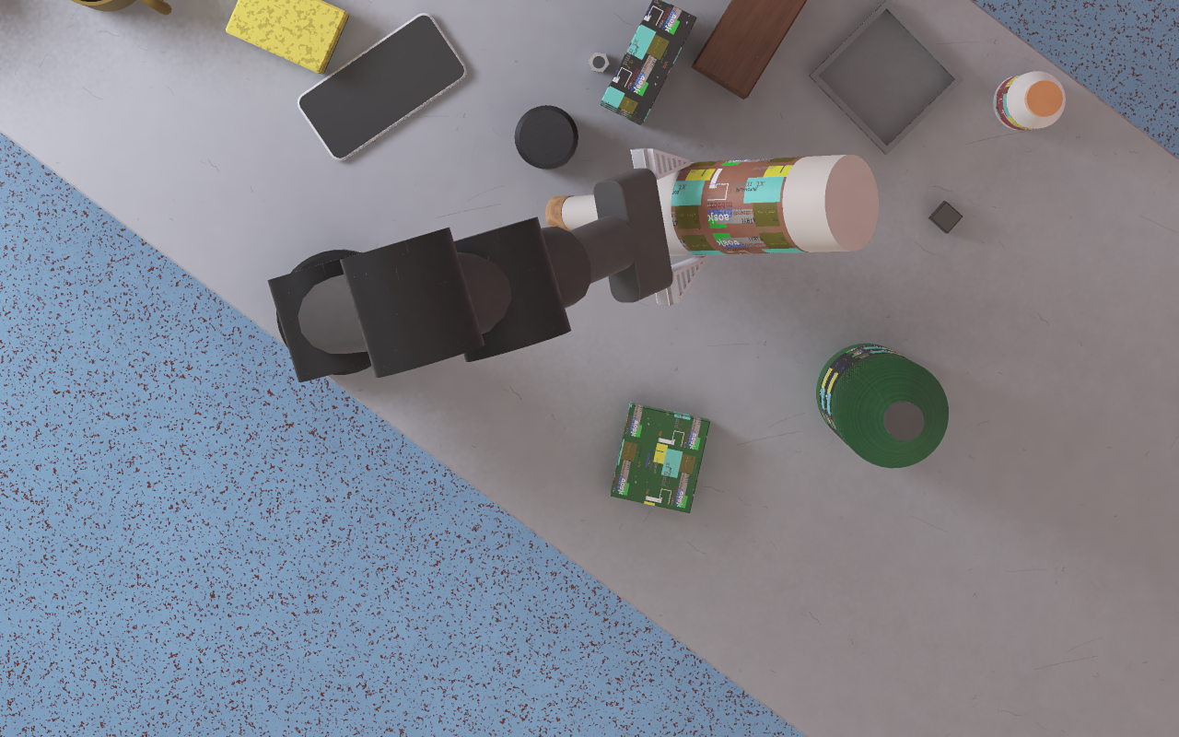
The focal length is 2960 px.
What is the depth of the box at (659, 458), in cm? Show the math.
Real span ≈ 8.4 cm
Endpoints: (649, 504), (670, 411)
Apparent span = √((670 − 649)² + (504 − 411)²) = 95 px
Distance = focal length × real span ÷ apparent span = 2960 × 8.4 ÷ 95 = 261.7 cm
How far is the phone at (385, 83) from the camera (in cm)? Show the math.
Real span ≈ 14.1 cm
Endpoints: (315, 132), (448, 41)
Apparent span = √((448 − 315)² + (132 − 41)²) = 161 px
Distance = focal length × real span ÷ apparent span = 2960 × 14.1 ÷ 161 = 259.2 cm
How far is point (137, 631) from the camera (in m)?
3.282
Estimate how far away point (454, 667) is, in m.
3.286
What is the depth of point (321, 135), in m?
2.580
